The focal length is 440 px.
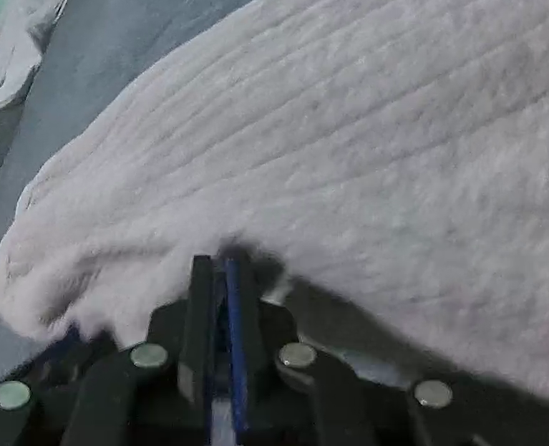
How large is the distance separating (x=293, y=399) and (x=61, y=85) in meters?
0.74

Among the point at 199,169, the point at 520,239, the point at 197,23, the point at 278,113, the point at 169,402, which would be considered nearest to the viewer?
the point at 169,402

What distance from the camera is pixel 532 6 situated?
0.322 feet

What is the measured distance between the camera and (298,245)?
0.513 ft

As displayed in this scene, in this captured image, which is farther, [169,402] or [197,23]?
[197,23]

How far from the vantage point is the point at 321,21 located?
0.16 meters

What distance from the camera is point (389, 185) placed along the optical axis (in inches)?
5.38

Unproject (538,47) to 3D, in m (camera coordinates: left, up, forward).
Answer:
(-0.075, 0.044, 0.099)

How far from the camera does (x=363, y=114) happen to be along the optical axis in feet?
0.47

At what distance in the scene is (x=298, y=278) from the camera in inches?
6.15

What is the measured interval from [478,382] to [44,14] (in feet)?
4.26

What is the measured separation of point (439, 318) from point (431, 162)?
4.6cm

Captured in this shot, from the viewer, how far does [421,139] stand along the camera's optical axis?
5.08 inches

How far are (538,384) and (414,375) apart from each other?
1.53 inches

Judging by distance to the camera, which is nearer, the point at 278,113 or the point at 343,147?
the point at 343,147

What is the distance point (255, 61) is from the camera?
0.608 ft

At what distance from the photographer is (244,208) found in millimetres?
182

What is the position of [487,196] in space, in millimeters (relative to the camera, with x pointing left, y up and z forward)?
(-59, 5, 111)

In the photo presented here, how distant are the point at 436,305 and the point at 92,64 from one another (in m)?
0.56

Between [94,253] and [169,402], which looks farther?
[94,253]

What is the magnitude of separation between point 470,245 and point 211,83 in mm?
146

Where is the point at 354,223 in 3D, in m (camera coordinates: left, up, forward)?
(-0.026, 0.000, 0.143)

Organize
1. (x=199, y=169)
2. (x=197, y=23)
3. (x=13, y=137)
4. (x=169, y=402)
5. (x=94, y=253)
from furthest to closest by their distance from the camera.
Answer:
(x=13, y=137) > (x=197, y=23) > (x=94, y=253) > (x=199, y=169) > (x=169, y=402)
